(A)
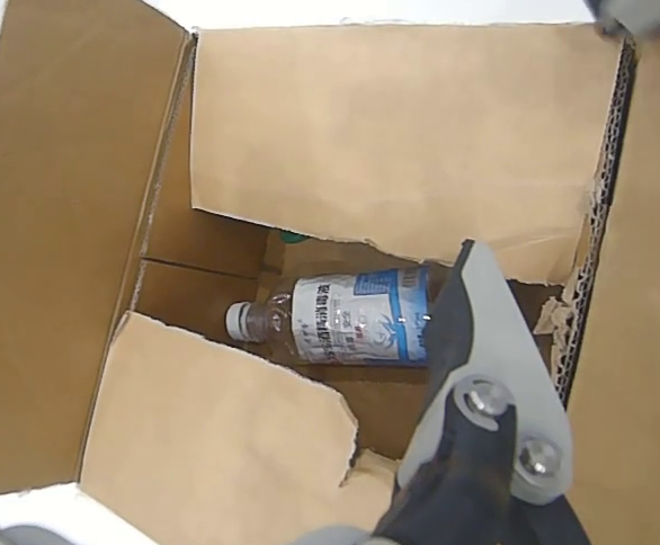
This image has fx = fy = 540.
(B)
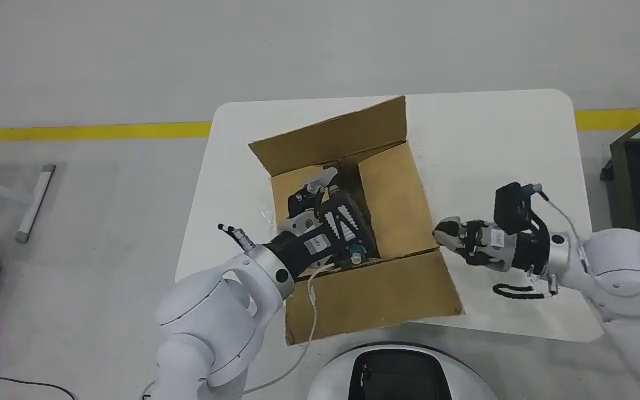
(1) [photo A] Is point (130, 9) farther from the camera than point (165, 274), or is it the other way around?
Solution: point (165, 274)
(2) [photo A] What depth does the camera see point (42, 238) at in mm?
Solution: 271
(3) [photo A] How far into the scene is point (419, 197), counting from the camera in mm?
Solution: 274
